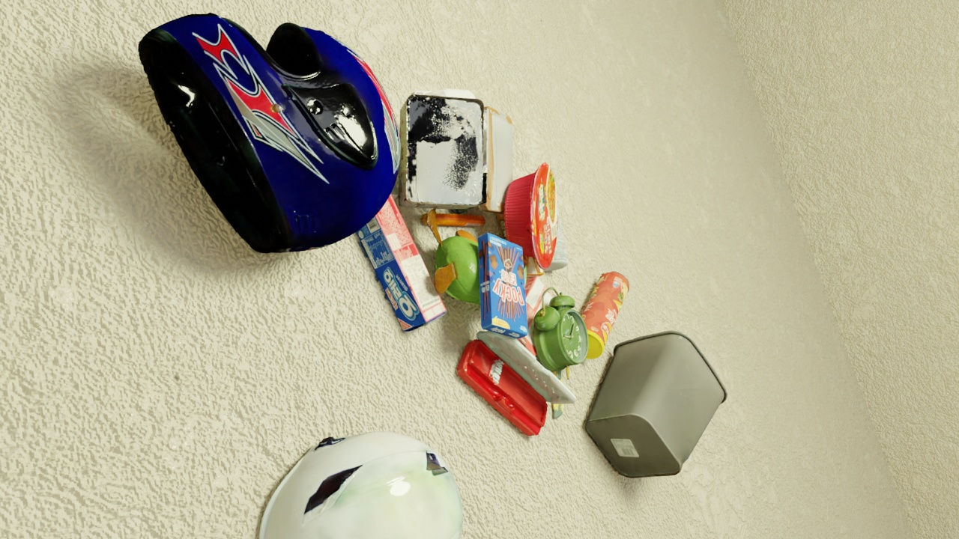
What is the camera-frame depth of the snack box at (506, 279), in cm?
109.3
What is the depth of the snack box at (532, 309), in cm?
127.9
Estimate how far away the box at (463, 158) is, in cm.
115.7
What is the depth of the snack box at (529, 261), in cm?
132.7
